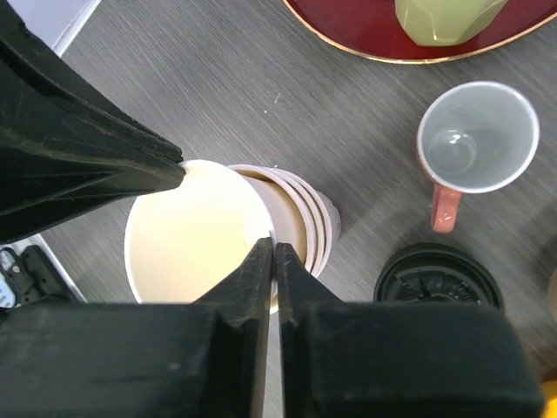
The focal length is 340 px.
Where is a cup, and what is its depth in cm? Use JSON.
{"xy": [479, 132], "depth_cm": 26.9}
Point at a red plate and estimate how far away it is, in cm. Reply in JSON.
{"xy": [364, 28], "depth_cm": 30.5}
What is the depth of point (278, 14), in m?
0.334
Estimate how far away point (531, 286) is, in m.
0.280
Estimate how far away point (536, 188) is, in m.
0.276
